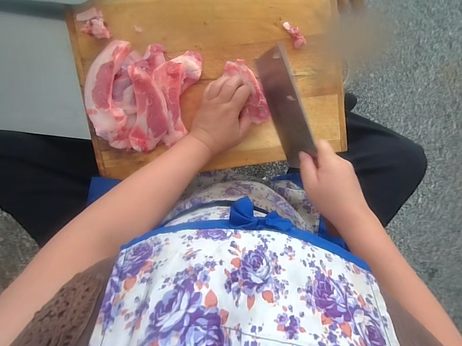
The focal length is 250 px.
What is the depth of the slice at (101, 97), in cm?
41.9
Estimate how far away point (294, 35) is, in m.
0.449
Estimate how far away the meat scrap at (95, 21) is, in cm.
41.4
